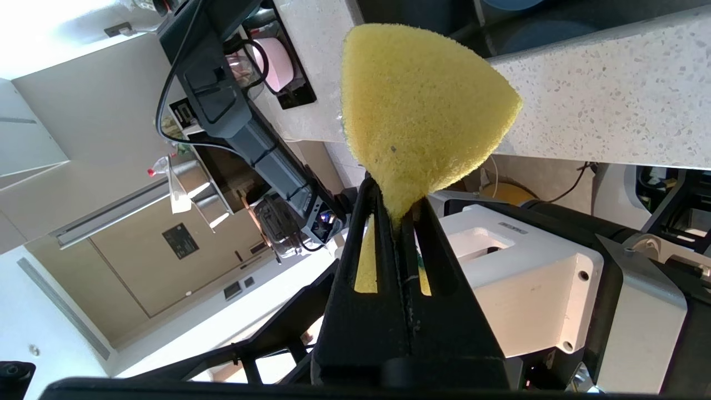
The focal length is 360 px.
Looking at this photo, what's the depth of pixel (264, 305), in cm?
390.5 centimeters.

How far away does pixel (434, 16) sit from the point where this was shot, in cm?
58.5 centimeters.

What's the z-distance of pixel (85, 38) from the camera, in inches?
54.8 inches.

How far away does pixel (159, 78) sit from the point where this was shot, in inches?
66.3 inches.

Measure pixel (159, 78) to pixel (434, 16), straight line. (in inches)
61.3 inches.

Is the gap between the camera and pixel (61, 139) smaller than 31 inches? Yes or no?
No.

